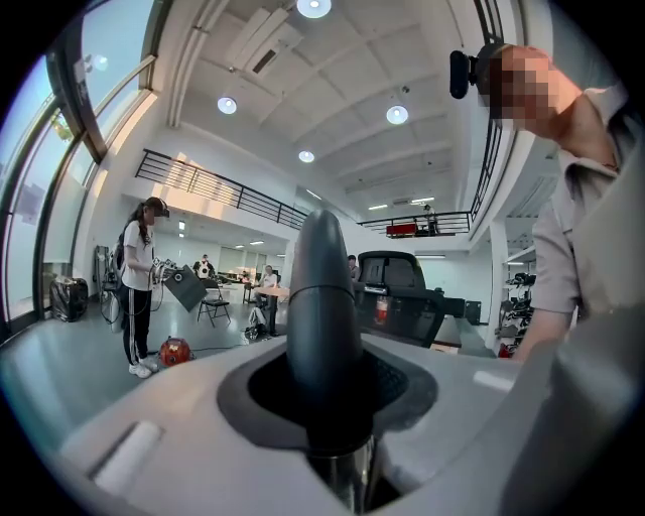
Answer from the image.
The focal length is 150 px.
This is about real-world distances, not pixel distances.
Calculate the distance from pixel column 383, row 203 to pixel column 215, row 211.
8.30 m
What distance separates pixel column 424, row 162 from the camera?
4.95 m
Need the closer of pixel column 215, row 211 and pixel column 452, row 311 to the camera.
pixel column 215, row 211
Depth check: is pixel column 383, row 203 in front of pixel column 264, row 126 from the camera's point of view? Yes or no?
no
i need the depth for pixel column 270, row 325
2.47 m
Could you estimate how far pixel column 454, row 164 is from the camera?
4.42 m
